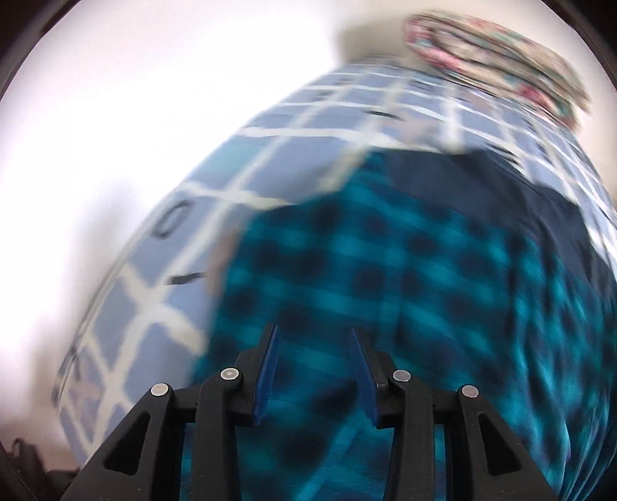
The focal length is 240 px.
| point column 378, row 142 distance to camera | 11.7 in |
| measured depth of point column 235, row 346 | 7.3 in |
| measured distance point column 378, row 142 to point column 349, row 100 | 8.0 in |
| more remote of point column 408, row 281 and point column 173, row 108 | Point column 173, row 108 |
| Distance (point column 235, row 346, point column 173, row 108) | 17.0 in |
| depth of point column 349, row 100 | 15.8 in |
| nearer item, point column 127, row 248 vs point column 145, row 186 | Point column 127, row 248 |
